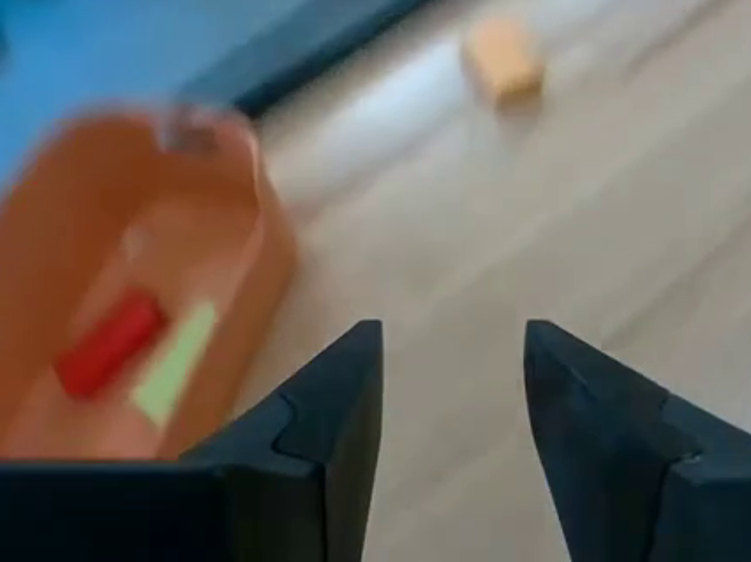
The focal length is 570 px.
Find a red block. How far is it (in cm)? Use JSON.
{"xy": [124, 333], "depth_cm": 31.2}
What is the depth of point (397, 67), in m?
0.379
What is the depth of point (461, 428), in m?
0.258
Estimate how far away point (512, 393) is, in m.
0.259
